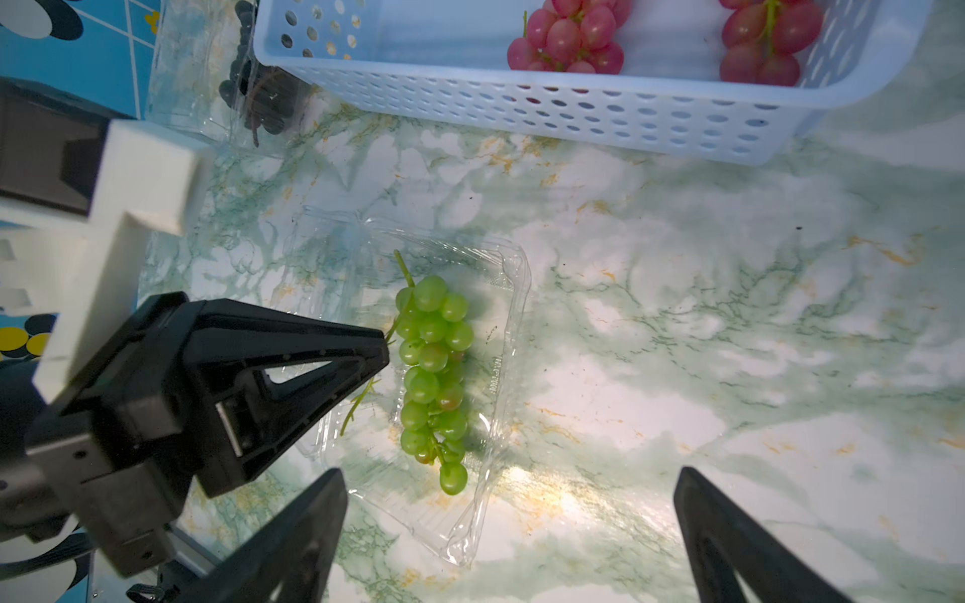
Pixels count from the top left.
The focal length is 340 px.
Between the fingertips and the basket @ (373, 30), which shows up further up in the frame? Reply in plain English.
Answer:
The basket @ (373, 30) is further up in the frame.
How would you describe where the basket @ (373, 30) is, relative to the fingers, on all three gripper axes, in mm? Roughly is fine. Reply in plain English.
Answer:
My fingers reach the basket @ (373, 30) once I move 116 mm to the left, 151 mm up and 298 mm forward.
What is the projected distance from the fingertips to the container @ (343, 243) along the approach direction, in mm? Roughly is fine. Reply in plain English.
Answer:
Moving straight along its axis, the tool tip reaches the level of the container @ (343, 243) after 229 mm.
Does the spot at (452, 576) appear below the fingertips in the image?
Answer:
Yes.
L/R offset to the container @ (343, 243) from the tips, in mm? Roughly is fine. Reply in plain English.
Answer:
I need to move sideways to line up with the container @ (343, 243), and the move is 146 mm to the left.
